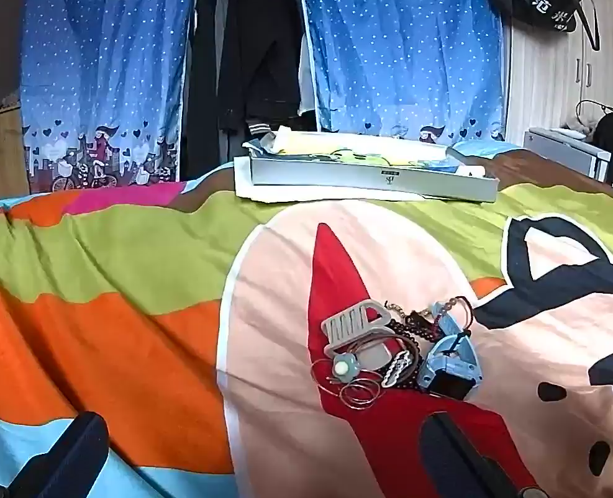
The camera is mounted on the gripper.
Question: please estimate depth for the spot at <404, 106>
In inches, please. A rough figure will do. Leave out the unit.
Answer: 45

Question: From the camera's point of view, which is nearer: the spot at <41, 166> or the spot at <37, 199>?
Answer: spot at <37, 199>

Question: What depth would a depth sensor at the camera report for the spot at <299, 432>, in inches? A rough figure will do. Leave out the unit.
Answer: 9

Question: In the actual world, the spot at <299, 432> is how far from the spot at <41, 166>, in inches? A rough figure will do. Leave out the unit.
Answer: 51

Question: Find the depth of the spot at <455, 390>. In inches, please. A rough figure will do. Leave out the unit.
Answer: 11

